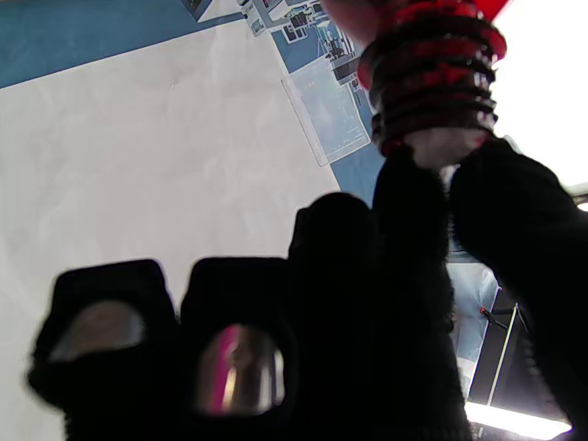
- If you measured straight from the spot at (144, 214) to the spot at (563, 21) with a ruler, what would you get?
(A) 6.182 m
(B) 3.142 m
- (B)
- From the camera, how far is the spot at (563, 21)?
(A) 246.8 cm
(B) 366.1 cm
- (A)
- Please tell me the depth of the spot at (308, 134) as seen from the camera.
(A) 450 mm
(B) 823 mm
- (B)
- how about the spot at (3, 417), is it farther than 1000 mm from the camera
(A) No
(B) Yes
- (A)
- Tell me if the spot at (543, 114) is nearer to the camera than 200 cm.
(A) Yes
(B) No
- (B)
